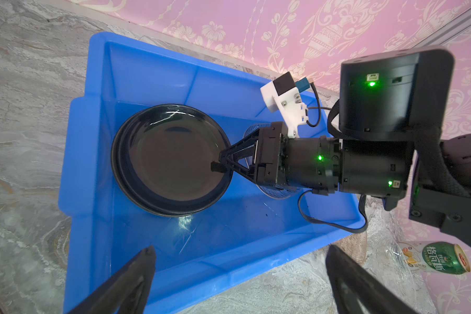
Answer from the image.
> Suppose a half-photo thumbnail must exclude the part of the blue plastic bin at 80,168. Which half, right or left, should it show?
Right
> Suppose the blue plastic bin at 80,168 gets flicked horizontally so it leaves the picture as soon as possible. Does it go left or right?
Left
